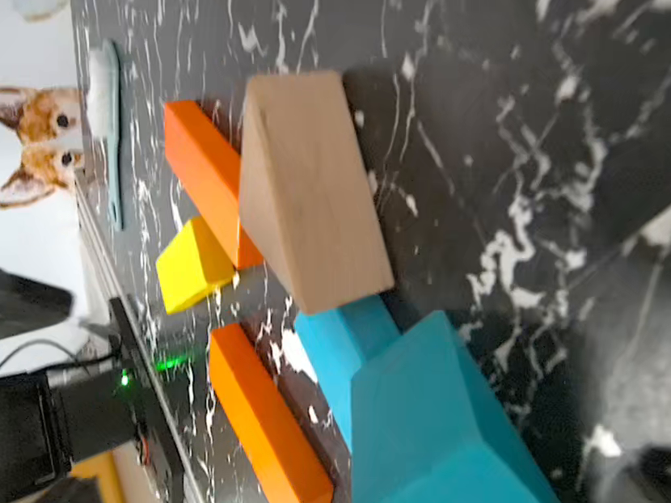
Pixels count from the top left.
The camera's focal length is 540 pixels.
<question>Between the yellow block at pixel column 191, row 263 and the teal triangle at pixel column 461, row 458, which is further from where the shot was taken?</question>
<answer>The yellow block</answer>
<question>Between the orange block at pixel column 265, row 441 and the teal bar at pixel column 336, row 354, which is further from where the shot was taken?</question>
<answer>The orange block</answer>
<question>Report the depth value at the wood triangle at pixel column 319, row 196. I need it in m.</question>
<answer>0.139 metres</answer>
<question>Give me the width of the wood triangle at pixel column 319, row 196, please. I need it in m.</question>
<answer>0.035 metres</answer>
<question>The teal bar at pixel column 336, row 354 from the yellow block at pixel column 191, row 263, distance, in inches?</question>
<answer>5.1 inches</answer>
